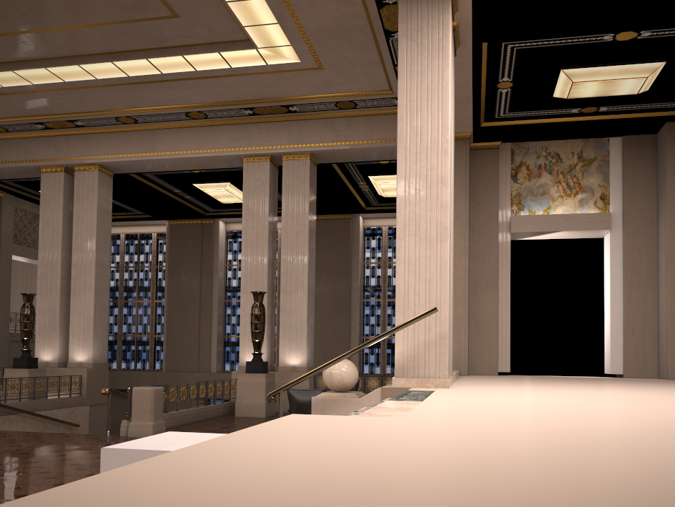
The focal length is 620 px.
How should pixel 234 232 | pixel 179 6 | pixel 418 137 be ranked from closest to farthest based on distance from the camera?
pixel 418 137, pixel 179 6, pixel 234 232

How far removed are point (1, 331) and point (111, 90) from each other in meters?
9.42

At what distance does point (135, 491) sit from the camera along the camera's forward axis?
5.74 ft

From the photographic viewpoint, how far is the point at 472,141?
1469 centimetres

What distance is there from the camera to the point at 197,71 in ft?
45.0

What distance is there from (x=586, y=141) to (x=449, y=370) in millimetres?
8456

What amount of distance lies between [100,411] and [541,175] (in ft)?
41.5

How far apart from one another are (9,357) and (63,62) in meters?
10.7

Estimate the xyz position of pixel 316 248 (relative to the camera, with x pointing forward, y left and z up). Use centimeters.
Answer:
(2233, 74, 16)

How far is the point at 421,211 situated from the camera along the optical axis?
8.34m

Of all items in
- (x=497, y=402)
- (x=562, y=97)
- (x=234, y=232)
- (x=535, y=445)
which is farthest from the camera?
(x=234, y=232)

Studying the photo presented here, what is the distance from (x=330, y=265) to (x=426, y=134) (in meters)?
13.8

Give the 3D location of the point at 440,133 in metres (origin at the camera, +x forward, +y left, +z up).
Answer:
(8.45, -1.37, 1.57)

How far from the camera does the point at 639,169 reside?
14003 mm

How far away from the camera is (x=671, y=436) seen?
3170 mm

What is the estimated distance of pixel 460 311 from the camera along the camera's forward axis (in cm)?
1362

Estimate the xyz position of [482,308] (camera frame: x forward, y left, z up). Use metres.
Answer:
(14.22, -3.34, -1.26)

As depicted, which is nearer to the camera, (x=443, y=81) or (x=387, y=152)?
(x=443, y=81)

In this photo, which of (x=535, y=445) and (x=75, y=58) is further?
(x=75, y=58)

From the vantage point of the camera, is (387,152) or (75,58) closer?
(75,58)

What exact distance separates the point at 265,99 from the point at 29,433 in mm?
8840

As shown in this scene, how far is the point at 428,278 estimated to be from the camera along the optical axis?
26.8 feet

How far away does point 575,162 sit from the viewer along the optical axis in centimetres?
1438
